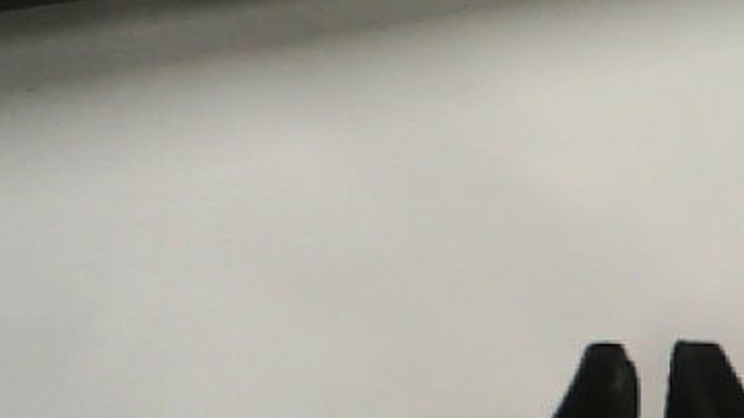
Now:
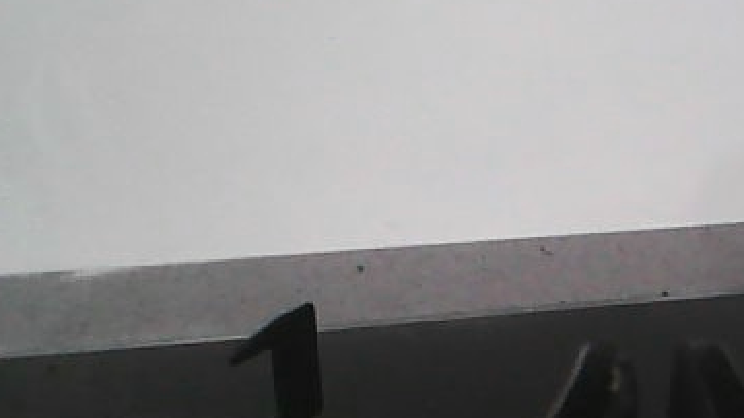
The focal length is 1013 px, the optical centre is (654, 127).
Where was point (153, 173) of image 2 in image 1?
out of view
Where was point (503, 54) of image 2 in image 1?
[248, 407]
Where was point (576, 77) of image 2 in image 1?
[355, 400]
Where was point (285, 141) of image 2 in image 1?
out of view
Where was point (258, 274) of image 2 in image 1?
out of view
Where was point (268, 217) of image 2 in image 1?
out of view
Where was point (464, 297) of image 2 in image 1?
out of view
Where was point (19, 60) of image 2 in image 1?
out of view
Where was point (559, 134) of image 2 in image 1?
out of view
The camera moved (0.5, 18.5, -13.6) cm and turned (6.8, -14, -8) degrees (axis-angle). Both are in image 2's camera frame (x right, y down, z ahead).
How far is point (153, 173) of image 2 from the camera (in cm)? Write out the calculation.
Match in image 1: out of view, so can't triangulate
Depth ~ 53.7 cm
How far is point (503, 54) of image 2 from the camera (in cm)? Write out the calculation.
Match in image 1: (248, 407)
Lens distortion: small
With the camera's turn undone = (248, 407) rotated by (-6.8, 14, 8) degrees = (464, 476)
Disparity in y = 476 - 54 = 422 px
Pixels from centre = 476 - 127 = 349 px
Depth = (focal length * move down - pixels from centre * move ahead) / disparity = (1013 * 18.5 - 349 * (-13.6)) / 422 = (18740.5 - (-4746.4)) / 422 = 23486.9 / 422 = 55.7 cm
